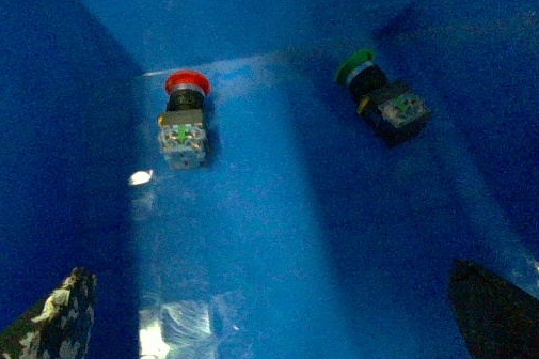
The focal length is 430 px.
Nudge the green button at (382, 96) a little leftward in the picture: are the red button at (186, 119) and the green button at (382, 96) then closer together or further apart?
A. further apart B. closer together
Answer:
B.
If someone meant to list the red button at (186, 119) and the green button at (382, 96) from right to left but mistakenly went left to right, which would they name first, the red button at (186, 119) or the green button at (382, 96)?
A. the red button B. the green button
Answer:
A.
